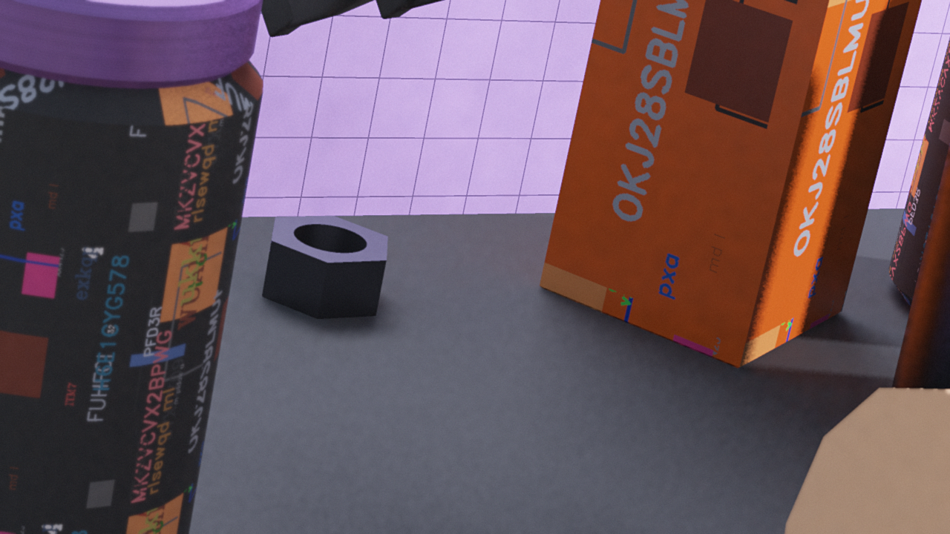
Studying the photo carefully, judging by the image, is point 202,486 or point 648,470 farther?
point 648,470

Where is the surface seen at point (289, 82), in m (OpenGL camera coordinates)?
(-0.081, 0.081, -1.163)

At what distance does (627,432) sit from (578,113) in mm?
109

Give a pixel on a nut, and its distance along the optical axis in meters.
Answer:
[325,267], 0.723 meters

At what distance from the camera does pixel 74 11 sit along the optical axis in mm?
450

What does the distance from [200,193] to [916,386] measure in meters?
0.256

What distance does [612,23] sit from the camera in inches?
29.49

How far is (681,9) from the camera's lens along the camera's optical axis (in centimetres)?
73.7

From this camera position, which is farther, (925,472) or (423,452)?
(423,452)

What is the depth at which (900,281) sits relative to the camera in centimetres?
82.1

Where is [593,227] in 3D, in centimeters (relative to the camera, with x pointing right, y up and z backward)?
(3.4, 1.1, -76.7)

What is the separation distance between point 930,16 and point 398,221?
582 millimetres

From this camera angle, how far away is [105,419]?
0.479 meters

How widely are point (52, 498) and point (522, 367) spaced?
0.850 ft

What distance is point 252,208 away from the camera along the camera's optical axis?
1180 millimetres

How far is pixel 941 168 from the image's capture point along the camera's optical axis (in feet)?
2.633

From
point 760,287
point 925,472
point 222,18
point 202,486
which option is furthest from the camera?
point 760,287

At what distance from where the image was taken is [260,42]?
1.148m
